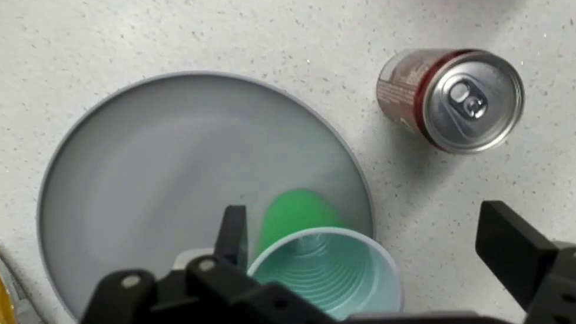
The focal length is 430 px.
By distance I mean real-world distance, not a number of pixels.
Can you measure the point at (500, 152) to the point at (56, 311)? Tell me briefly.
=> Straight line: 39.5 cm.
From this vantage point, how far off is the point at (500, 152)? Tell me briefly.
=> Close to 34.6 cm.
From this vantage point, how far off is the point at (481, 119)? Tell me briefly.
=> Looks like 23.2 cm.
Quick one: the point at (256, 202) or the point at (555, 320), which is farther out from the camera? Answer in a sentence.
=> That's the point at (256, 202).
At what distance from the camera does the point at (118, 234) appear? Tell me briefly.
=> Roughly 34.7 cm.
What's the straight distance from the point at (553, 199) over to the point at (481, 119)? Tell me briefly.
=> Close to 18.0 cm.
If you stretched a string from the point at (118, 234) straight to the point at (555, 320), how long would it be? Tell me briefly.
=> Roughly 32.7 cm.
